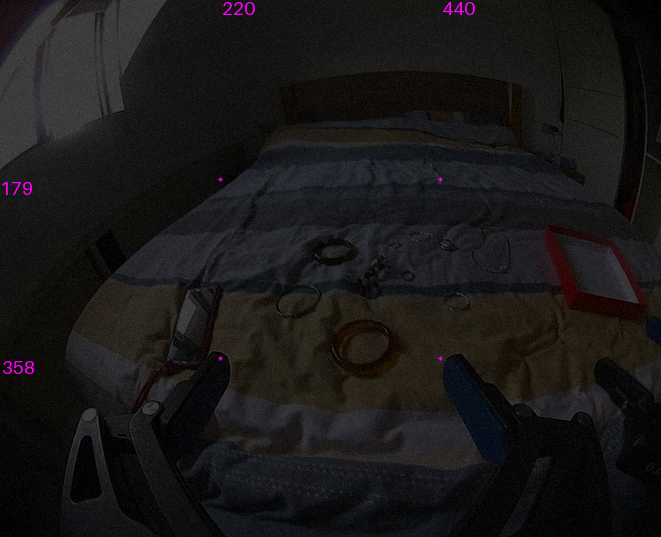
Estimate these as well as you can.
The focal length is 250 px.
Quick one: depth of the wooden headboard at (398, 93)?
1.415 meters
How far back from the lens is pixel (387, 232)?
0.484 meters
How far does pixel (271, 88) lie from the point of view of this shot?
1.561 meters
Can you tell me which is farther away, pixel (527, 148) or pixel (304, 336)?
pixel (527, 148)
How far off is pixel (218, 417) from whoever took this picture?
0.232 meters
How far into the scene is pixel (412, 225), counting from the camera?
0.497 meters
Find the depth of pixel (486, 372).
0.230 meters
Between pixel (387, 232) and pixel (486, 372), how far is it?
0.326 meters
